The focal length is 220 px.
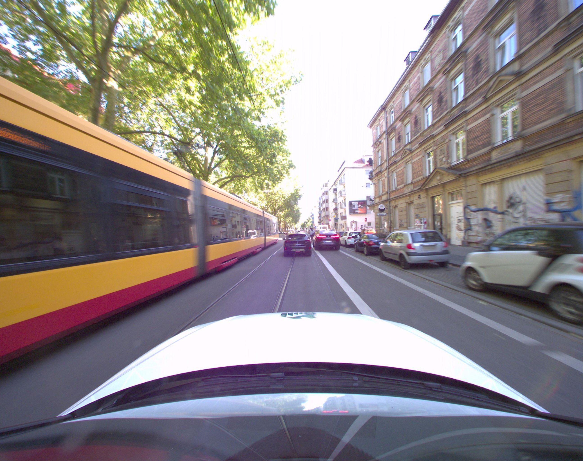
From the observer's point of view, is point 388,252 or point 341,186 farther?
point 341,186

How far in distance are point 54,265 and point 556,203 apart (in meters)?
14.8

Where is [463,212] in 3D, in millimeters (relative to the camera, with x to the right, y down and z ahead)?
(10860, -1063, 14149)

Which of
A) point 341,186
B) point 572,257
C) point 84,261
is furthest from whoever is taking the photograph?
point 341,186

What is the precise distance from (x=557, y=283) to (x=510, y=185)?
33.3 ft

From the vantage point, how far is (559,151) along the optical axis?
863 cm

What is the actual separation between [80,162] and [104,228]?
350cm

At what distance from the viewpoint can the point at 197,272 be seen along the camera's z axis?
625 centimetres

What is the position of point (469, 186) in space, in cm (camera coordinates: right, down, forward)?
(1053, -257, 1316)

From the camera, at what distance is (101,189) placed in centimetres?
528

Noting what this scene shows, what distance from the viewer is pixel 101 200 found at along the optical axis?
5809mm

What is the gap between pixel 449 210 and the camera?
15.2 metres

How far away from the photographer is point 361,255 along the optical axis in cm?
1372

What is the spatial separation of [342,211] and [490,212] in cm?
4024

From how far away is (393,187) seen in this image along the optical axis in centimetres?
2400

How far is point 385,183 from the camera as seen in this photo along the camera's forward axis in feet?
83.2

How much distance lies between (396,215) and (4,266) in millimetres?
25866

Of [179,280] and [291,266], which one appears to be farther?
[291,266]

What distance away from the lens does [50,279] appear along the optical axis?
2.62m

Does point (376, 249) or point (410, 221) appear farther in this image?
point (410, 221)

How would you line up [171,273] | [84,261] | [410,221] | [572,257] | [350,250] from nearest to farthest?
[84,261] < [572,257] < [171,273] < [350,250] < [410,221]

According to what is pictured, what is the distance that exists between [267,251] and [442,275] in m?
11.7

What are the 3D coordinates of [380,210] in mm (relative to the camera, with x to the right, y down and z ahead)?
(9713, -2108, 25043)
